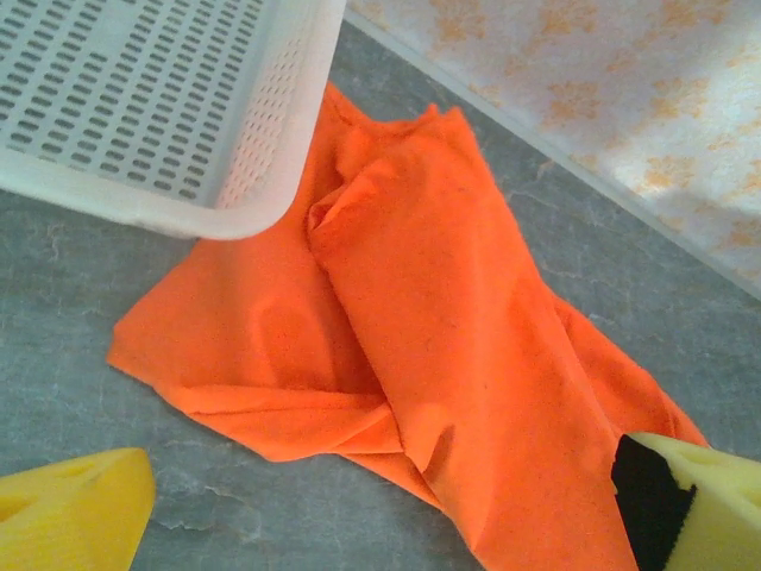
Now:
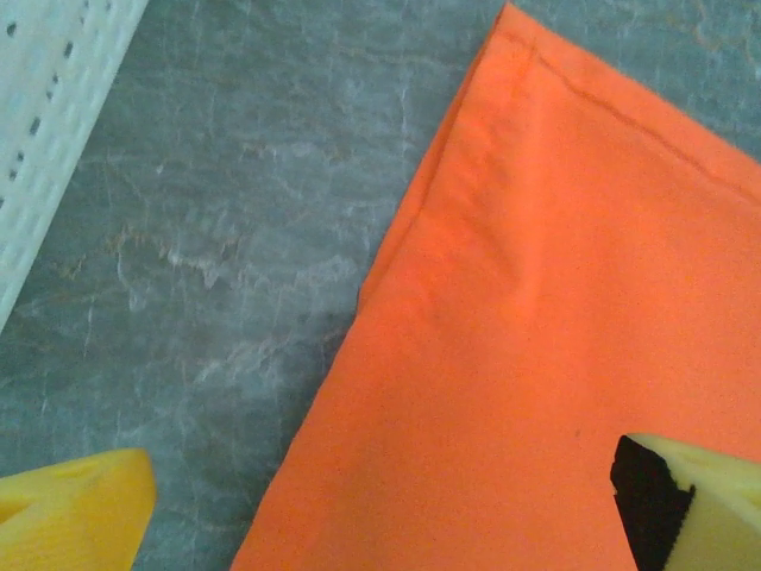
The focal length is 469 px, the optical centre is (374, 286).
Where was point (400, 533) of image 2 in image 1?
[320, 323]
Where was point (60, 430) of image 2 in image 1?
[152, 253]
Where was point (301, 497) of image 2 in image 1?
[274, 298]
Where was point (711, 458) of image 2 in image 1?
on the gripper
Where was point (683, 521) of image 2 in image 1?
on the gripper
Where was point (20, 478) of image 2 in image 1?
on the gripper
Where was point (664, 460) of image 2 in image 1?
on the gripper
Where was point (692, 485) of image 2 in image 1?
on the gripper
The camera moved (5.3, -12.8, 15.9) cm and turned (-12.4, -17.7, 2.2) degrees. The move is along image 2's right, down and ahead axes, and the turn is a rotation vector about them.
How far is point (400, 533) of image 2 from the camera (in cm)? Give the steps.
Match in image 1: (320, 323)
Lens distortion: small
With the camera's turn undone = (320, 323) rotated by (12.4, 17.7, -2.2) degrees = (466, 219)
Shift in y = 219 − 533 = -314 px
Pixels from centre = 219 − 286 = -67 px
Depth = (focal length × move down − pixels from centre × move ahead) / shift = (469 × (-12.8) − (-67) × 15.9) / (-314) = (-6003.2 − (-1065.3)) / (-314) = -4937.9 / (-314) = 15.7 cm
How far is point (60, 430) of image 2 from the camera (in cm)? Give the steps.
Match in image 1: (152, 253)
Lens distortion: small
With the camera's turn undone = (152, 253) rotated by (12.4, 17.7, -2.2) degrees = (304, 160)
Shift in y = 160 − 430 = -270 px
Pixels from centre = 160 − 286 = -126 px
Depth = (focal length × move down − pixels from centre × move ahead) / shift = (469 × (-12.8) − (-126) × 15.9) / (-270) = (-6003.2 − (-2003.4)) / (-270) = -3999.8 / (-270) = 14.8 cm
